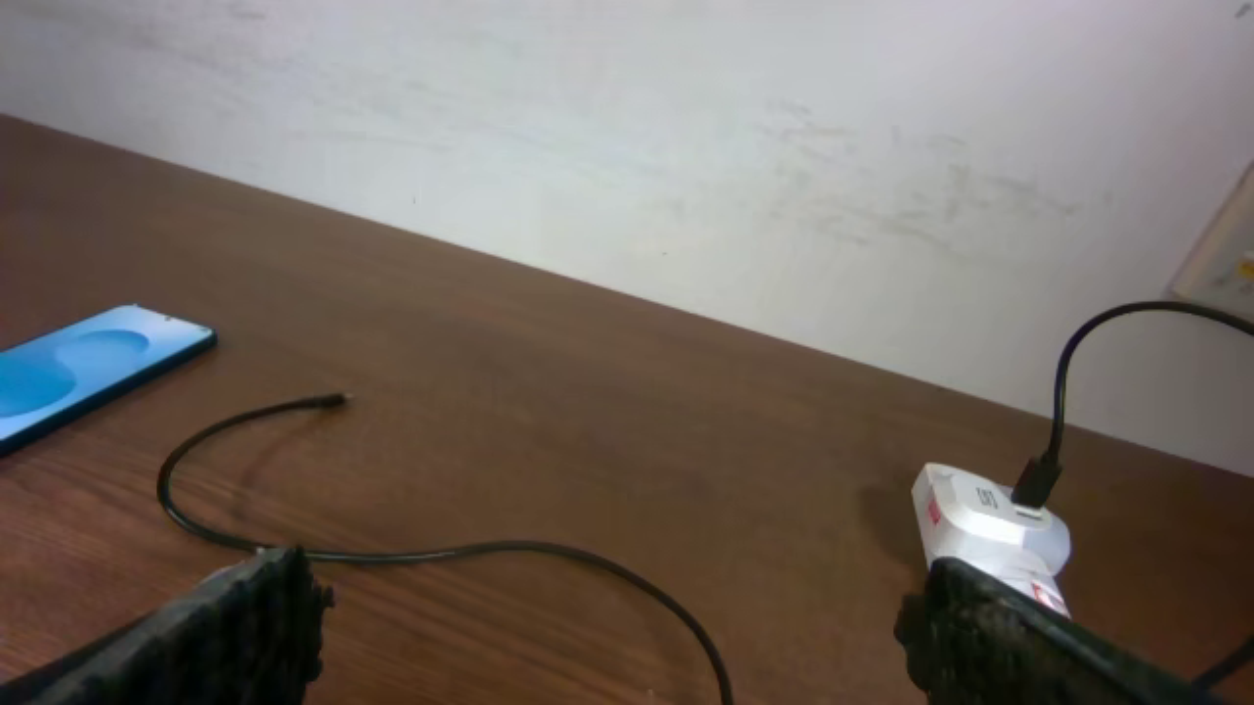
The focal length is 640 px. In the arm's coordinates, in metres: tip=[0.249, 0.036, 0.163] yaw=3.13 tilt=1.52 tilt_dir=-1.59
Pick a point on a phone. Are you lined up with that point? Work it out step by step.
Phone: at (81, 365)
Going straight down, the gripper lands: below the image
Offset right in the image ≈ -0.291 m
Offset up in the image ≈ 0.251 m
Image right, in the arm's axes = (cos(yaw), sin(yaw)) = (cos(3.13), sin(3.13)) = (-1.000, 0.012)
Image up, in the arm's axes = (-sin(yaw), cos(yaw)) = (-0.012, -1.000)
Move = offset right × image right + offset up × image up = -0.291 × (-1.000, 0.012) + 0.251 × (-0.012, -1.000) = (0.288, -0.254) m
Goal = tip + move = (0.249, 0.036) + (0.288, -0.254) = (0.537, -0.218) m
Length of the move = √(0.288² + (-0.254)²) = 0.384 m
Lined up (within 0.02 m)? 0.384 ≥ 0.02, so no
